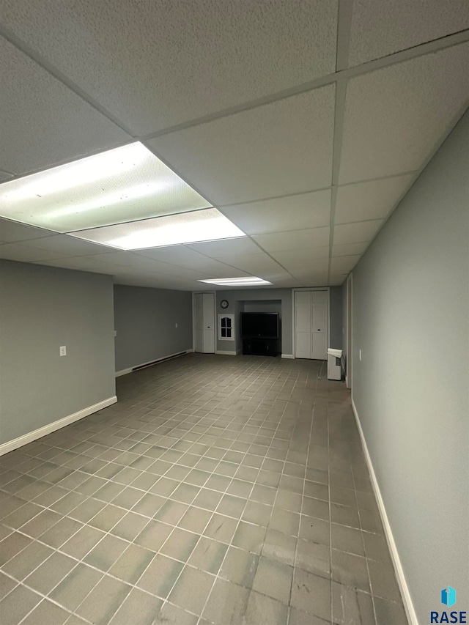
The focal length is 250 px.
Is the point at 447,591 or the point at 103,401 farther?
the point at 103,401

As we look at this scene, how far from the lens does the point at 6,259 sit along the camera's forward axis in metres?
2.68

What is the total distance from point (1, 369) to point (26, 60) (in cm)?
316

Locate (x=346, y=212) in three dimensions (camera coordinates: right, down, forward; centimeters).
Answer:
(67, -60, 150)

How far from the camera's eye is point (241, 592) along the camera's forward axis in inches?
54.6

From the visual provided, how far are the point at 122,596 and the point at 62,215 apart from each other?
2.19 metres

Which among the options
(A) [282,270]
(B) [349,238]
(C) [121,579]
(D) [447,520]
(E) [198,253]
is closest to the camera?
(D) [447,520]

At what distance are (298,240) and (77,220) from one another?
1623 millimetres

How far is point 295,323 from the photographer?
293 inches

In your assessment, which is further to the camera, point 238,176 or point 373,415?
point 373,415

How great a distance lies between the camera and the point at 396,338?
1523mm

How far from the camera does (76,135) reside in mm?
818

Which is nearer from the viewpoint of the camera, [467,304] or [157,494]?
[467,304]

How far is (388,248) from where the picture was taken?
5.65ft

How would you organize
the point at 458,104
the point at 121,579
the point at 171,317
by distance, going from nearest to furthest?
the point at 458,104 < the point at 121,579 < the point at 171,317

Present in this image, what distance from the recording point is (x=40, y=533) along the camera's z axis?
1765 millimetres

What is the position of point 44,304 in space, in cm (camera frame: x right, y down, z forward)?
(-236, -10, 310)

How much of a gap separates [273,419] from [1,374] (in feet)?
10.8

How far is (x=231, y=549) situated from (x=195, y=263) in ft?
8.70

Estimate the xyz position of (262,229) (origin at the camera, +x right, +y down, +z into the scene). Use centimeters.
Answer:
(20, -59, 177)

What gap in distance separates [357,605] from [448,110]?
223 cm

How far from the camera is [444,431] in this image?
922 millimetres

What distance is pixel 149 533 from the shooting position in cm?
176
